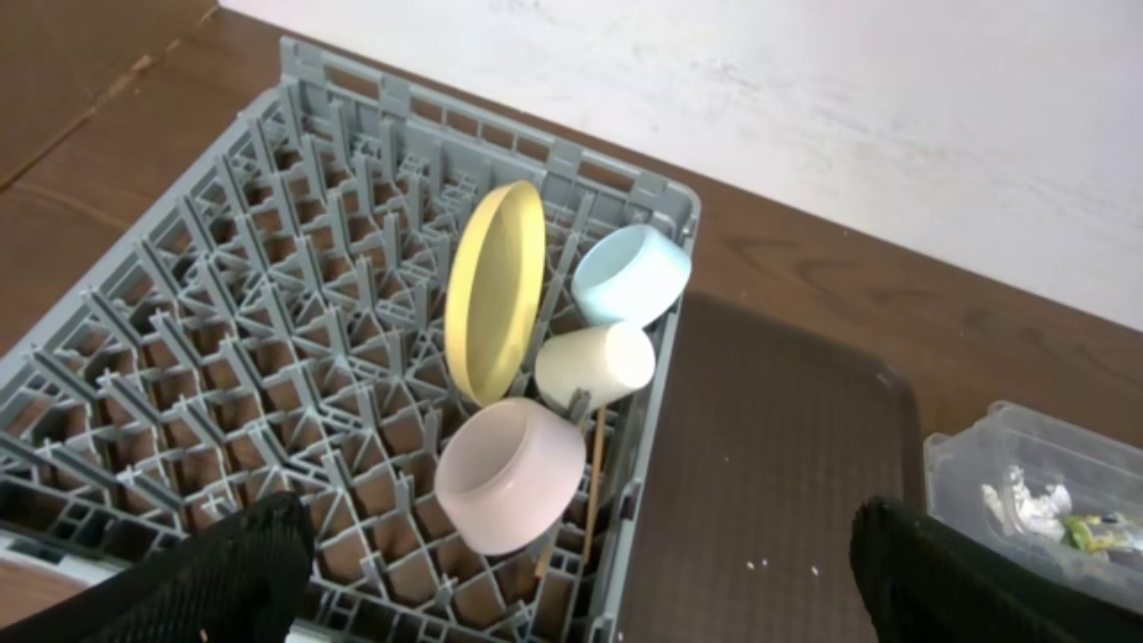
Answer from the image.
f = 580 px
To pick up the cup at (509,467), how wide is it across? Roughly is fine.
Looks like 11 cm.

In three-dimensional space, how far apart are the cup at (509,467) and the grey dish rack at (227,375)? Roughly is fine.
Looks like 28 cm.

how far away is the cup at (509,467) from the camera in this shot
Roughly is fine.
I'd estimate 40 cm.

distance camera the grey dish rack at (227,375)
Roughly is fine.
50 cm or so.

